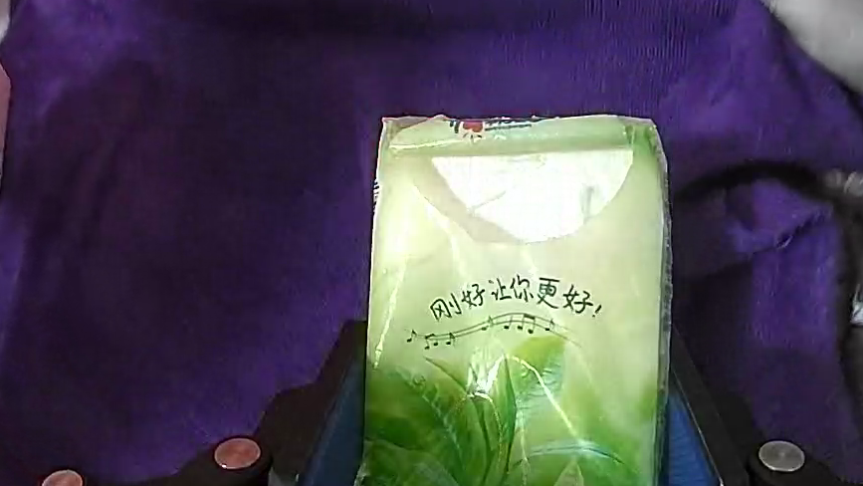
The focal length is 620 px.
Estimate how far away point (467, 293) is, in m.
0.10
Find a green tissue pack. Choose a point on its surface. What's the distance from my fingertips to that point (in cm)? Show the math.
Where the fingertips would meet: at (514, 349), depth ≈ 12.9 cm
Green tissue pack: at (517, 359), depth ≈ 9.8 cm
Forward = object depth - fingertip depth = 9.8 - 12.9 = -3.1 cm
Right of the fingertips ≈ 0.0 cm
Down from the fingertips ≈ -0.7 cm
Straight-line distance = sqrt(forward^2 + right^2 + down^2) = sqrt((-3.1)^2 + 0.0^2 + (-0.7)^2) = 3.2 cm
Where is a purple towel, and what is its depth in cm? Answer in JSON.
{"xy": [168, 260], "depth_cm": 18.3}
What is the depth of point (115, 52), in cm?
22.3
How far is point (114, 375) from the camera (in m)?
0.17
